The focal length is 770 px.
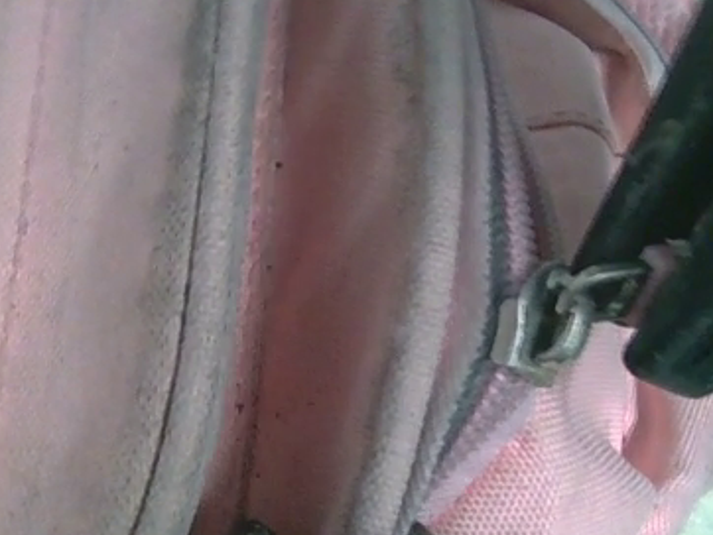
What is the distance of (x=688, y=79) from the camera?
81mm

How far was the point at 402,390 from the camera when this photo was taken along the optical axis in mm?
106

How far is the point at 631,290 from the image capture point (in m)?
0.098

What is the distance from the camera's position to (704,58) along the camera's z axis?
0.079 m
